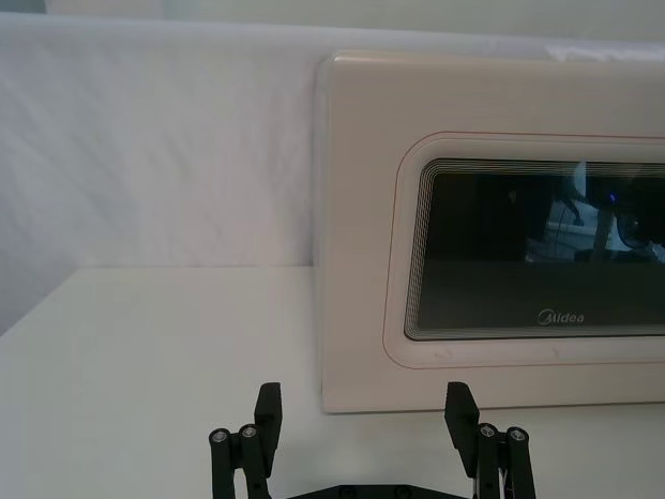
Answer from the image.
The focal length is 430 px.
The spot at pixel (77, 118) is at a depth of 47.9 cm.
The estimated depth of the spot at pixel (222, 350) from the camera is 40.1 cm.
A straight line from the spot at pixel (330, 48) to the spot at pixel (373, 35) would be 5.1 cm long.
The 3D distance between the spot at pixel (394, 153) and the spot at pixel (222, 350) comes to 26.4 cm.
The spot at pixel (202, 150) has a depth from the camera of 51.0 cm.
